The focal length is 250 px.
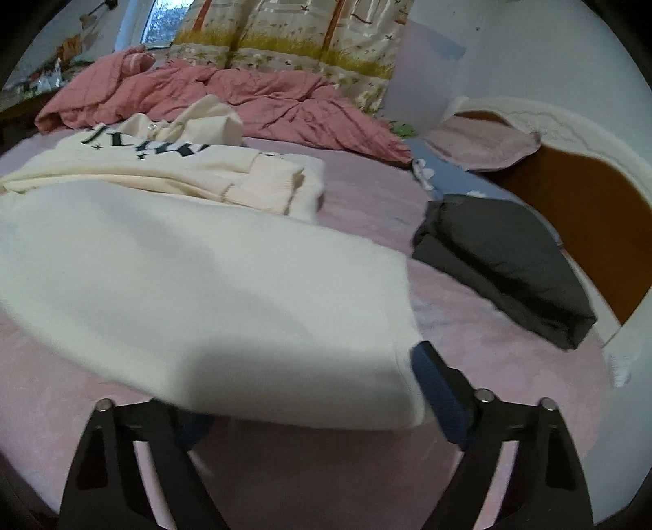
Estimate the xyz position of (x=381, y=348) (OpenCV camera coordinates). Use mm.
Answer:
(31, 40, 129)

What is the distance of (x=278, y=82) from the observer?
2.116 feet

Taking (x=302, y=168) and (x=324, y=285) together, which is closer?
(x=324, y=285)

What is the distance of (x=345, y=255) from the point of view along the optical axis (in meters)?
0.169

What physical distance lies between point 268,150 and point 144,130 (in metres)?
0.257

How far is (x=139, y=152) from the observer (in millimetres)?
236

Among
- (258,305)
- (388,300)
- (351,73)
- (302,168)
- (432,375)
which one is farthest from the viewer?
(351,73)

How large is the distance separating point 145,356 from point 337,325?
3.88 inches

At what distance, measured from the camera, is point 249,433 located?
0.308 ft

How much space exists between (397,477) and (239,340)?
0.343 ft

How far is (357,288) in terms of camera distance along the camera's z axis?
15.4 cm

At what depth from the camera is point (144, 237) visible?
5.16 inches

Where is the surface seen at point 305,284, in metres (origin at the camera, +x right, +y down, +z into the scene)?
(-0.012, 0.006, 0.147)

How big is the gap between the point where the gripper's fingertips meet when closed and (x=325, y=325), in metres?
0.010

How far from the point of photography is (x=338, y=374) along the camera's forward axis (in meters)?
0.112

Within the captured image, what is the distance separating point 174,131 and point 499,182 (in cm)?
100.6

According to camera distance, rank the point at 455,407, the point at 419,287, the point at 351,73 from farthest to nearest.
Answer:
1. the point at 351,73
2. the point at 419,287
3. the point at 455,407

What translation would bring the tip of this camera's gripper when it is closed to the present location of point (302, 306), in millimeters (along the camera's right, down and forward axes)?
(-13, -19, 8)

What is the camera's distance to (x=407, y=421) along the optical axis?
109 millimetres

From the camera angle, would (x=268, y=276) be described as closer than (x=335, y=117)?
Yes

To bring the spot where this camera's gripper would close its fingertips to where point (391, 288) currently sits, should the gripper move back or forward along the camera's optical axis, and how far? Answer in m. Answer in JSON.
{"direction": "forward", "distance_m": 0.029}

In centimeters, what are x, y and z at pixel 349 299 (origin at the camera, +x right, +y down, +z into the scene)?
(1.4, 1.4, 14.7)

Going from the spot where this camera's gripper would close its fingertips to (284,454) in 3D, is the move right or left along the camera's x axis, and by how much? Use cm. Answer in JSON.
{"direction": "left", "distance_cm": 1.9}

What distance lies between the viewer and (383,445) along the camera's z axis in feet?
0.338

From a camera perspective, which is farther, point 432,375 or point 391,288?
point 391,288

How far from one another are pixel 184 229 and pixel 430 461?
20.8 centimetres

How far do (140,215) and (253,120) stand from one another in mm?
495
